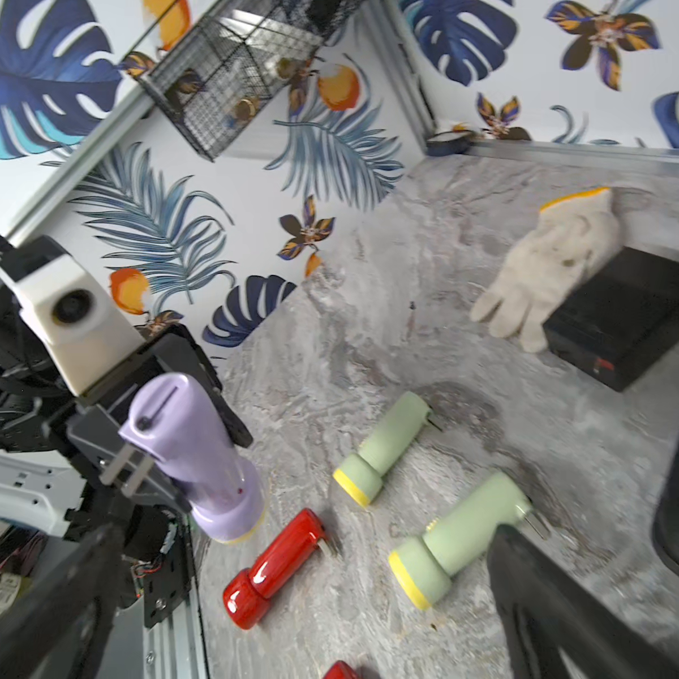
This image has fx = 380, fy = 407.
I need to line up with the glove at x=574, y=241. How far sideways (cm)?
28.6cm right.
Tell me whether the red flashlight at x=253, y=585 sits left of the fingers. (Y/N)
Y.
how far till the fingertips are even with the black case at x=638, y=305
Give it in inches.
Approximately 9.0in.
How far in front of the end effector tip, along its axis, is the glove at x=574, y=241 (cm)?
Approximately 34.7cm.
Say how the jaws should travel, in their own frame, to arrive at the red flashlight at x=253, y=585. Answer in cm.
5.6cm left, 30.2cm down and 17.7cm forward.
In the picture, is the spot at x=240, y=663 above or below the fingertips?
Below.
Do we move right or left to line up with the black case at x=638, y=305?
Right.
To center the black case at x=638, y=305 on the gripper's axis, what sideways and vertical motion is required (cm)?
27.2cm right and 3.3cm down.
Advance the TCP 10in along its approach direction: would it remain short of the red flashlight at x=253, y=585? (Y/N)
N.
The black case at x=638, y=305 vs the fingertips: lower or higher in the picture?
Higher.
